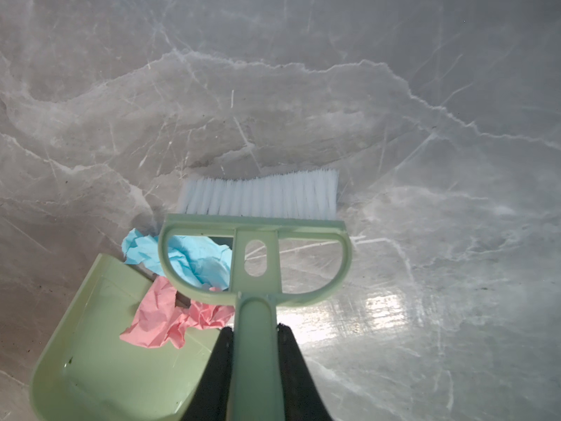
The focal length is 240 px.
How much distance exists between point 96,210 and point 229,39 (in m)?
0.17

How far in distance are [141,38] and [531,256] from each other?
0.961ft

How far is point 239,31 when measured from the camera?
0.16 metres

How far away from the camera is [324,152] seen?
0.16 m

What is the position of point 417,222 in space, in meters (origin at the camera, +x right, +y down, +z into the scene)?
(0.087, 0.007, 0.163)

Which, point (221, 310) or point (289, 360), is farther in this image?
point (221, 310)

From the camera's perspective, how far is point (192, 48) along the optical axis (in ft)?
0.53

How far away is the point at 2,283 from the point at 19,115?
0.521ft

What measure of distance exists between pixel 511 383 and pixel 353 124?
0.610 feet

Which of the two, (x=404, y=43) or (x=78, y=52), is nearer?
(x=404, y=43)

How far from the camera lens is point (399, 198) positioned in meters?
0.16

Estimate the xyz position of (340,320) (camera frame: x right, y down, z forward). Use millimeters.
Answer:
(42, 74, 178)

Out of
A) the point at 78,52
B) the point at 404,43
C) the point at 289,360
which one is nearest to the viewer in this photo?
the point at 289,360

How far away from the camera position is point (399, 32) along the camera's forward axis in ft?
0.48

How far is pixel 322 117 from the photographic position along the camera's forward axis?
16.0 cm

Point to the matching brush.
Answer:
(255, 251)

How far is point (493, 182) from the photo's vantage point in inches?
6.12

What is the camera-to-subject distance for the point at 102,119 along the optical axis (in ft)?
0.58
